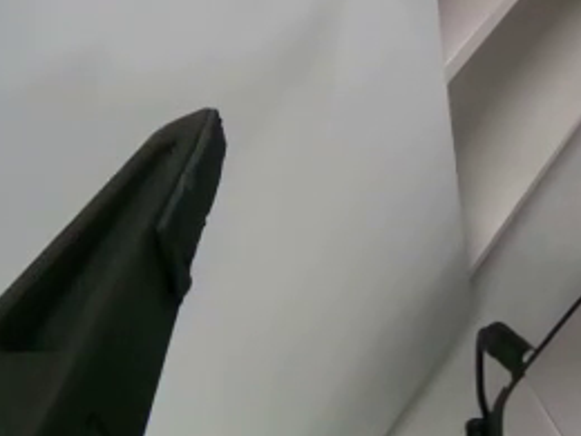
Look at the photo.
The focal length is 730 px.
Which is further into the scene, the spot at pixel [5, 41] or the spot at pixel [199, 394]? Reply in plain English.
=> The spot at pixel [199, 394] is deeper.
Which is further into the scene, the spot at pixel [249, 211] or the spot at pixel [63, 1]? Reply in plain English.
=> The spot at pixel [249, 211] is deeper.
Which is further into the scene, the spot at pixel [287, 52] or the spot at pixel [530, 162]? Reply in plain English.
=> The spot at pixel [530, 162] is deeper.
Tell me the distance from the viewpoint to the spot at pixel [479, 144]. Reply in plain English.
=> That's 72.0 cm.
